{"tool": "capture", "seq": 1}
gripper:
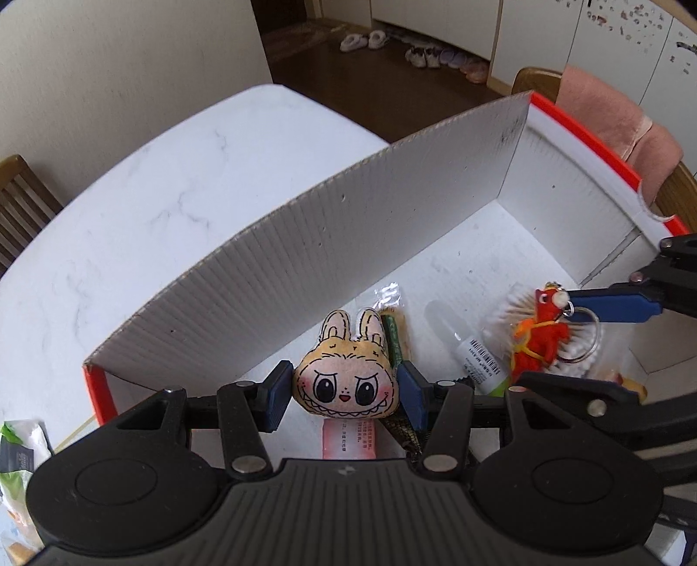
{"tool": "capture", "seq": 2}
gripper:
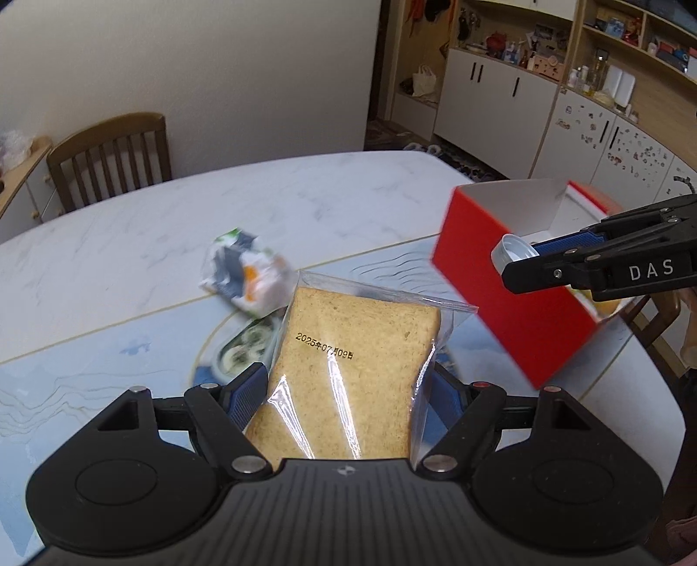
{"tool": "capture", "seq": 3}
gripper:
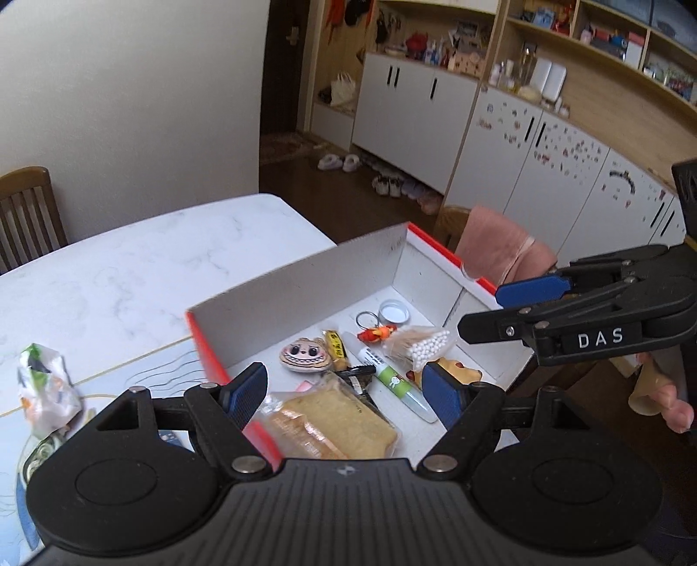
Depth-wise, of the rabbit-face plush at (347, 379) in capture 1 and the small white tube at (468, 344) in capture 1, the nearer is the rabbit-face plush.
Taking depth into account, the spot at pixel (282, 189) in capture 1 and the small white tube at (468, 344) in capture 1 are nineteen centimetres apart.
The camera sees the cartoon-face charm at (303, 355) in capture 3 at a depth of thirty-two centimetres.
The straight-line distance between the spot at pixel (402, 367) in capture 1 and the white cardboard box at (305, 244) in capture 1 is seven centimetres.
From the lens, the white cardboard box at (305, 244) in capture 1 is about fourteen centimetres away.
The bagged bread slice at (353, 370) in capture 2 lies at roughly fourteen centimetres from the camera.
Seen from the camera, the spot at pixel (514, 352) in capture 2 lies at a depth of thirty centimetres.
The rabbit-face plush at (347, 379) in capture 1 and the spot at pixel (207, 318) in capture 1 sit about seven centimetres from each other.
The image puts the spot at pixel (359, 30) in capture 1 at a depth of one hundred eighty-one centimetres.
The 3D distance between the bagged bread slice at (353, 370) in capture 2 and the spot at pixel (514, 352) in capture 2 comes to twenty-three centimetres.
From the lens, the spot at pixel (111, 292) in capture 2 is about thirty-two centimetres away.
